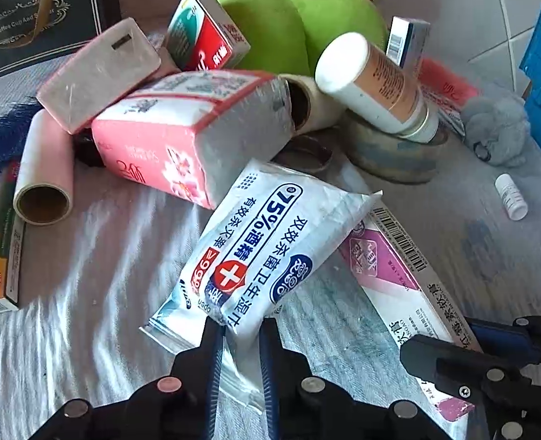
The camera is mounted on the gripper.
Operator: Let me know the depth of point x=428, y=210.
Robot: I'd say 9.5 in.
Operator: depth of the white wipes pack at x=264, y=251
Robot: About 4.4 in.
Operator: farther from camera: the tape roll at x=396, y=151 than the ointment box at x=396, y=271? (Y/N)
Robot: Y
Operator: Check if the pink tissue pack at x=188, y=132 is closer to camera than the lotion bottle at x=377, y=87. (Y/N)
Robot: Y
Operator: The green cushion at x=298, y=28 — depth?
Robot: The camera is 8.7 in from the green cushion at x=298, y=28.
